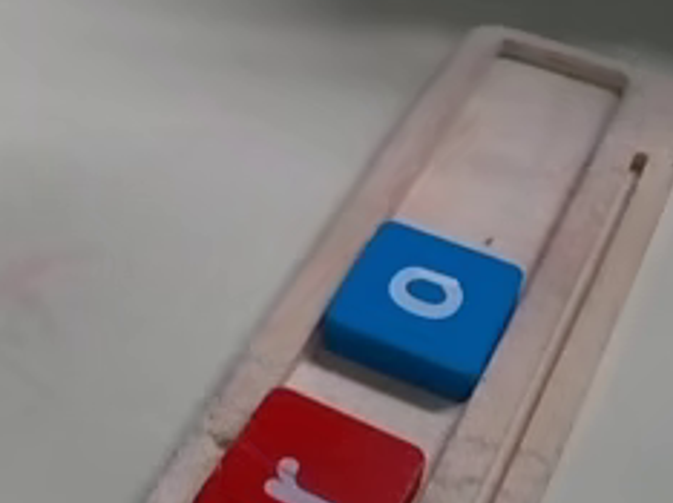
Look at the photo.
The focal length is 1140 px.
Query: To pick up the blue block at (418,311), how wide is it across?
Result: Approx. 0.034 m.
